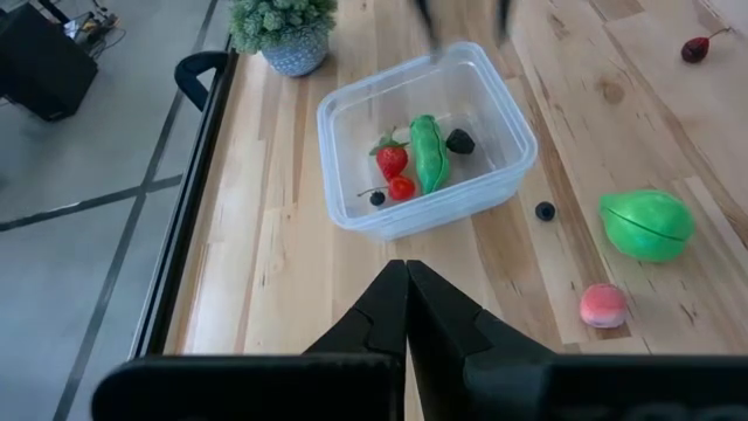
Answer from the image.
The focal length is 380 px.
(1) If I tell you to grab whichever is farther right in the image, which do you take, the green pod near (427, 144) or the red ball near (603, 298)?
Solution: the red ball
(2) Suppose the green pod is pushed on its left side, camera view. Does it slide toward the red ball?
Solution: yes
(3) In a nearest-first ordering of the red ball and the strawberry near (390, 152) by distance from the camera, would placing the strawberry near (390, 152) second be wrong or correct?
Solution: correct
